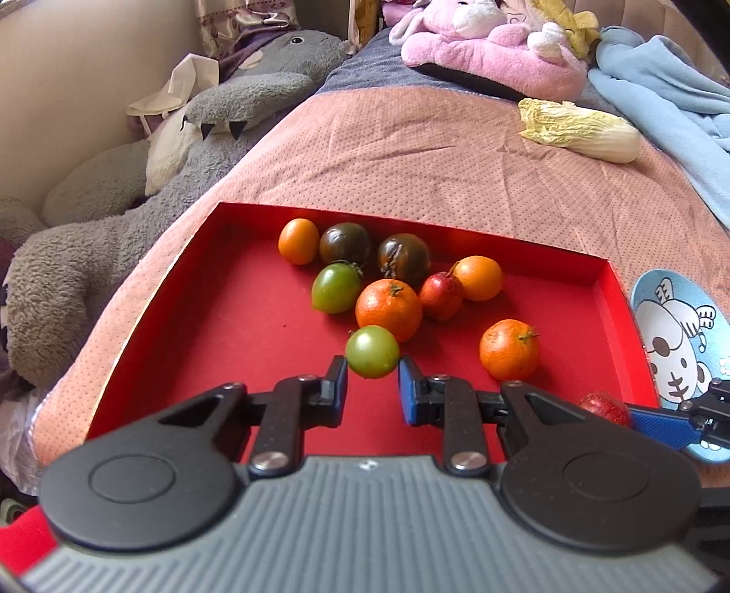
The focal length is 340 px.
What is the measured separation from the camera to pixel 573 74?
437 mm

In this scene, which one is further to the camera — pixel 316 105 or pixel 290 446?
pixel 316 105

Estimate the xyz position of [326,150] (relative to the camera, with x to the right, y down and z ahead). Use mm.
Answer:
(-48, -144, 353)

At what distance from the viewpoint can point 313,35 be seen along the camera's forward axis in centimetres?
104.2

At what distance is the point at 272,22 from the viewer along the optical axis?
38.98 inches

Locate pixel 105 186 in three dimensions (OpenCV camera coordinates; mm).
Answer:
(-681, -241, 649)

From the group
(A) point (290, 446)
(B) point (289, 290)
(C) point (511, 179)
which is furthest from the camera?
(C) point (511, 179)

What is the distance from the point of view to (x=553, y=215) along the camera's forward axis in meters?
0.31

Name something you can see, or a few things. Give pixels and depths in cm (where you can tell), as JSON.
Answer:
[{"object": "red tray", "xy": [192, 320], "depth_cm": 21.0}, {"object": "pink plush", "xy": [493, 59], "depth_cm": 46.3}, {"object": "small green tomato", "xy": [371, 351], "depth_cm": 15.2}, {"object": "blue blanket", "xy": [675, 105]}, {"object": "cabbage", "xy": [579, 130], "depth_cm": 39.0}, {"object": "grey plush", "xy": [137, 183], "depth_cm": 71.5}]

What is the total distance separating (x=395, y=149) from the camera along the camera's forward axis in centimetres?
36.0

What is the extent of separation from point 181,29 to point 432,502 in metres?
1.52

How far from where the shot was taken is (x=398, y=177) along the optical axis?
1.086 feet

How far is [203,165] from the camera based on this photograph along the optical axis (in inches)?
26.16

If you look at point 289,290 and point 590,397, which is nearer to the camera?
point 590,397

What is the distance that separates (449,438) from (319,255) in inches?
7.95

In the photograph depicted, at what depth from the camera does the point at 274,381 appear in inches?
7.45

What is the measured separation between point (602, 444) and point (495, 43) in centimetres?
64.5

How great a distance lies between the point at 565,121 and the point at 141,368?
0.56m
